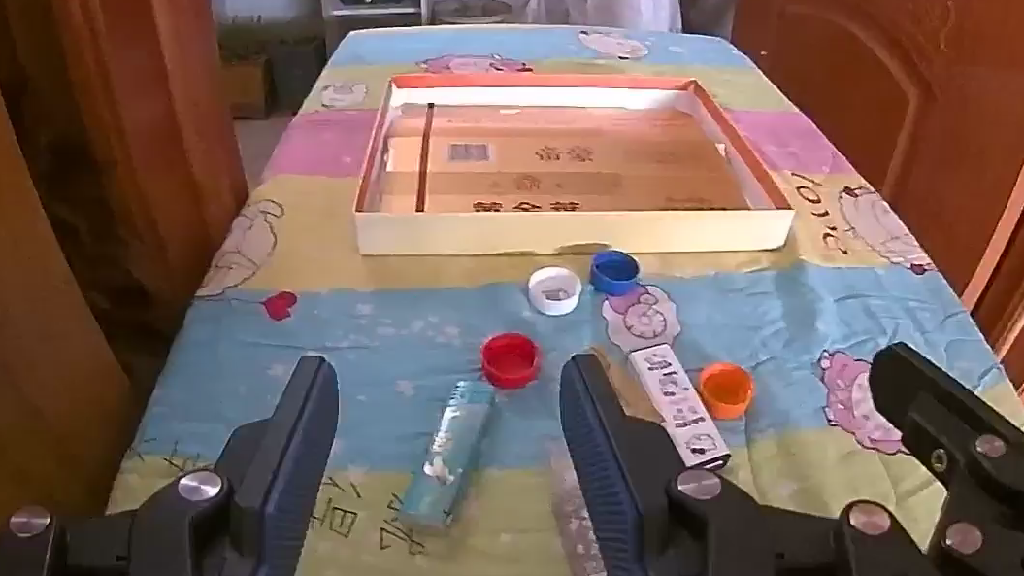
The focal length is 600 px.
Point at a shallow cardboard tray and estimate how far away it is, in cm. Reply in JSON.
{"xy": [508, 161], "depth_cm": 46.9}
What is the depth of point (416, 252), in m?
0.38
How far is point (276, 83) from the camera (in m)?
1.98
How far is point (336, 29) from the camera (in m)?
1.89
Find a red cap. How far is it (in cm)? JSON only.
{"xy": [508, 358], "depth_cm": 30.9}
